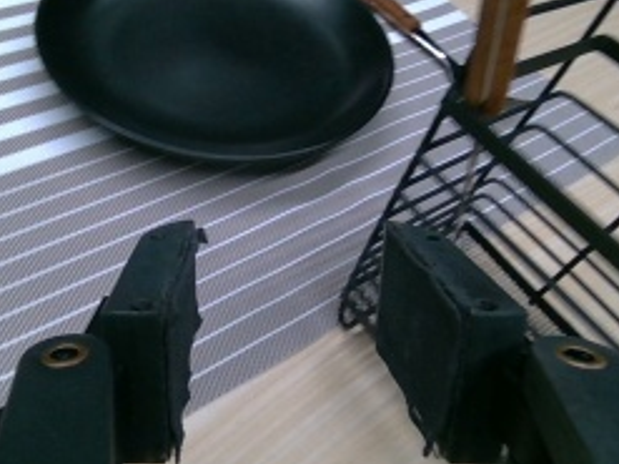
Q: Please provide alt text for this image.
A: A robotic gripper is positioned above a striped mat holding a dark frying pan, beside a black wire rack.
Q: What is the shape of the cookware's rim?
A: The rim is round.
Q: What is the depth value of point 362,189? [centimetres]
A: 31
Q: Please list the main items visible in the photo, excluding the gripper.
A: The photo shows a dark frying pan, a striped mat, a black wire rack, wooden handles and a light wood-toned surface.
